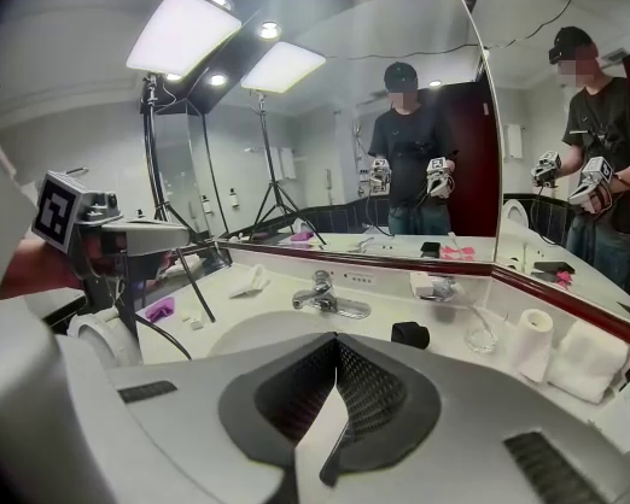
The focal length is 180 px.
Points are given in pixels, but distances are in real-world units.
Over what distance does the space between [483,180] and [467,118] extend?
1.730 ft

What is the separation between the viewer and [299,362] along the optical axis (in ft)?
0.258

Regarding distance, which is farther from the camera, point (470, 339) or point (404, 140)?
point (404, 140)

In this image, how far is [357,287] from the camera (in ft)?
1.899

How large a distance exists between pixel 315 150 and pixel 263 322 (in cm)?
201.8

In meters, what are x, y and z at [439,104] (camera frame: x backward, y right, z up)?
(-0.998, 0.987, 1.210)

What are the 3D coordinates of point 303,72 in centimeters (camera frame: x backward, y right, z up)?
(-71.9, -9.3, 94.5)

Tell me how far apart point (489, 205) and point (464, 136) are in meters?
0.618

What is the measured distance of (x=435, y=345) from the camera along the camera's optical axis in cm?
32.2

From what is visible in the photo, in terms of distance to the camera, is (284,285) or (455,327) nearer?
(455,327)

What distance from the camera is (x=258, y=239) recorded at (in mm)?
1592

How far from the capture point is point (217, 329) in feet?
1.738

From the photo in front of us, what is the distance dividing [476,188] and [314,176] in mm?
1731

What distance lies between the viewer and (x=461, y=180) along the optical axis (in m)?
1.149

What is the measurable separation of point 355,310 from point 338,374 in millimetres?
424

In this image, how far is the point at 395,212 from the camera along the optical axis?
3.476 ft

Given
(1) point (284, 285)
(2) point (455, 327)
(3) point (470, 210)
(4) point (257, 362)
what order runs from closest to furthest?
(4) point (257, 362) < (2) point (455, 327) < (1) point (284, 285) < (3) point (470, 210)

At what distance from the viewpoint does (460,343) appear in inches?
11.89

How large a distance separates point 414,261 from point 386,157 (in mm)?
766

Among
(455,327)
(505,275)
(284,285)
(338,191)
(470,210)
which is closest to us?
(505,275)

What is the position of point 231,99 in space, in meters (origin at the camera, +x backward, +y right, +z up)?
(-1.348, -0.845, 1.420)

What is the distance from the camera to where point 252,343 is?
51.0cm

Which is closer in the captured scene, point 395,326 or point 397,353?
point 397,353
